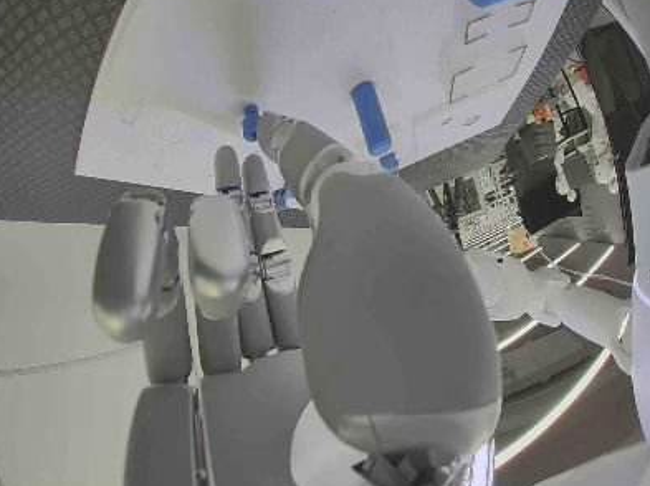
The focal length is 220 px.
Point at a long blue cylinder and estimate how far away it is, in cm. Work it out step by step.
Location: (372, 124)
Edge pixels: (360, 84), (382, 154)
Size in pixels = √((382 − 360)² + (154 − 84)²) = 73 px
Actual size ≈ 4.4 cm
Depth = focal length × actual size ÷ size in pixels = 220 × 4.4 ÷ 73 = 13.3 cm
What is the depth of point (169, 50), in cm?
8.2
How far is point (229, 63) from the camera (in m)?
0.102
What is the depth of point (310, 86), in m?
0.134
